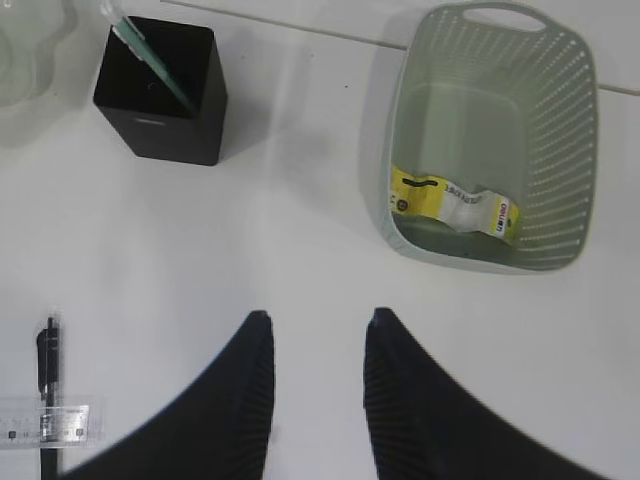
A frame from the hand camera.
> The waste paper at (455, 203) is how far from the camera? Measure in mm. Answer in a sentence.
The distance from the camera to the waste paper at (455, 203) is 439 mm.
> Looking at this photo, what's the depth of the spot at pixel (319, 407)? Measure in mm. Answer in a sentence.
In this image, the depth of the spot at pixel (319, 407) is roughly 404 mm.
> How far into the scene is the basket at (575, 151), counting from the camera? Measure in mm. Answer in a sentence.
The estimated depth of the basket at (575, 151) from the camera is 396 mm.
